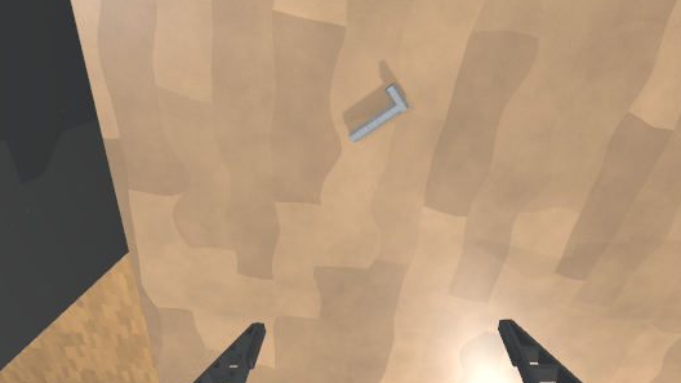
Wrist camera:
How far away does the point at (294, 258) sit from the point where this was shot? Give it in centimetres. 26.9 cm
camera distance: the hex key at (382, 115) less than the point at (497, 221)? yes
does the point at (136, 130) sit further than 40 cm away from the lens no
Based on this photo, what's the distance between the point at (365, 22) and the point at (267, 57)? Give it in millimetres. 61 mm
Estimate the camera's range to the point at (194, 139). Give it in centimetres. 23.2 cm
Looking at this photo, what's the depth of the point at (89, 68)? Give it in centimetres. 21.8 cm
